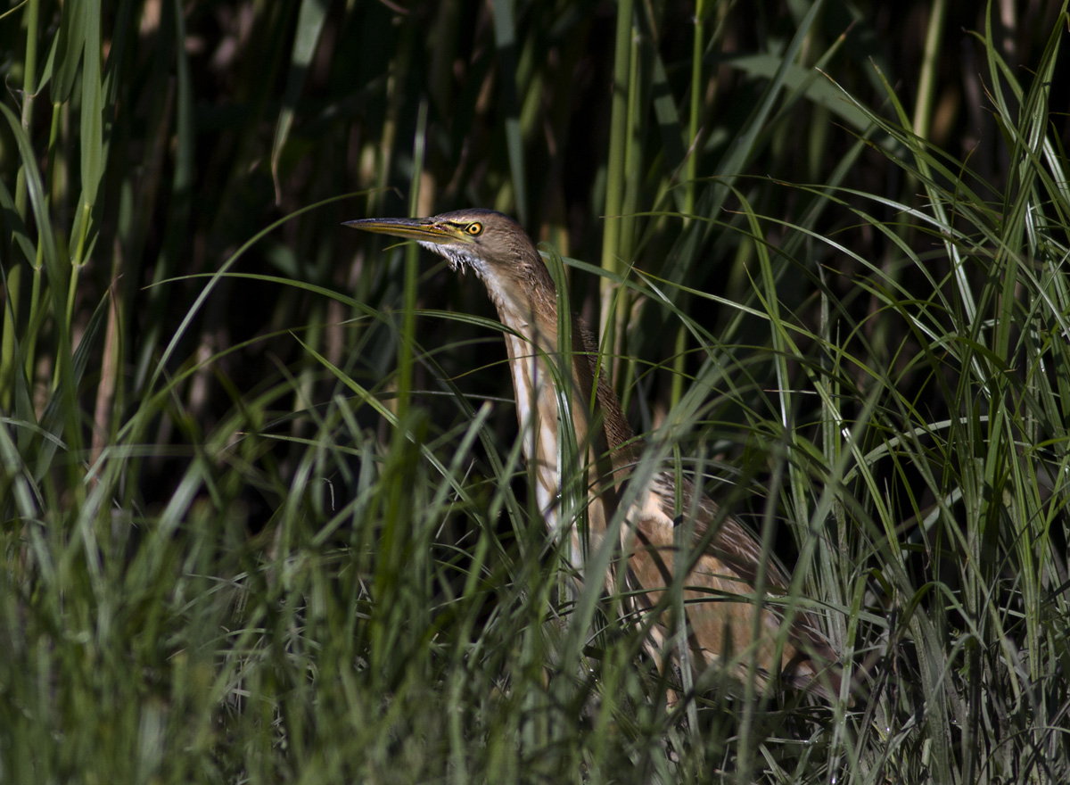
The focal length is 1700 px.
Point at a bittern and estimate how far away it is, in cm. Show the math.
Location: (615, 466)
Opposite edges: (435, 218), (829, 698)
Span in pixels = √((829 - 435)² + (698 - 218)²) = 621 px
Physical span ≈ 24.0 cm
Distance from the camera = focal length · physical span / span in pixels = 1700 · 24.0 / 621 = 65.7 cm
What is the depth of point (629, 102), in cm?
66.0
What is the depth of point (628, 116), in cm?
66.6
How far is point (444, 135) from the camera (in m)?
0.74
